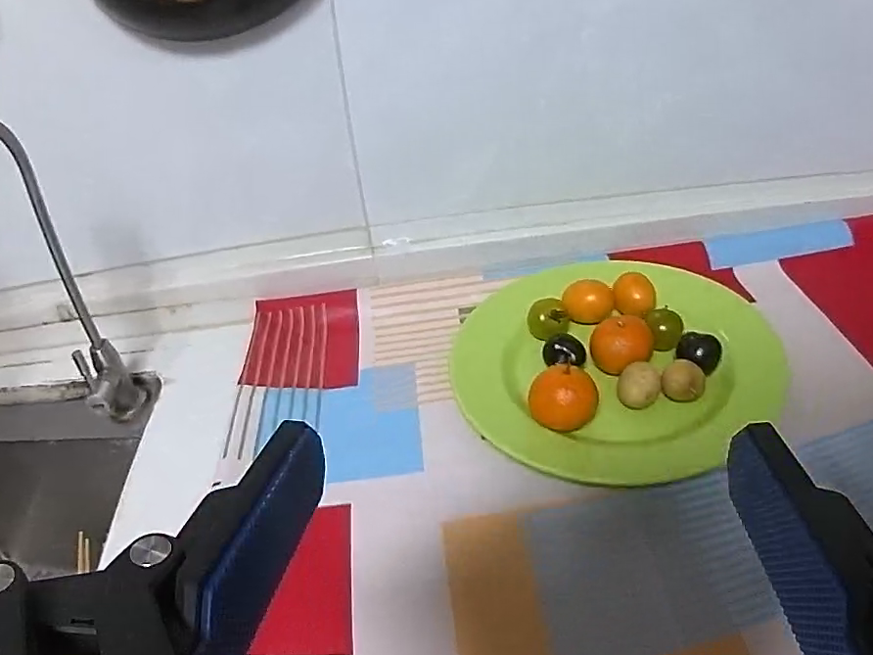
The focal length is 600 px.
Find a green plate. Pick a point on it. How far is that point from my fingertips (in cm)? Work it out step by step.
Where the fingertips would meet: at (524, 425), depth ~ 13.1 cm
Green plate: at (666, 442), depth ~ 32.7 cm
Forward = object depth - fingertip depth = 32.7 - 13.1 = 19.6 cm
Right of the fingertips ~ 8.0 cm
Down from the fingertips ~ 6.4 cm
Distance = sqrt(forward**2 + right**2 + down**2) = sqrt(19.6**2 + 8.0**2 + 6.4**2) = 22.1 cm
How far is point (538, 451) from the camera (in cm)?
32.0
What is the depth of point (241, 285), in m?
0.454
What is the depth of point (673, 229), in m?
0.498
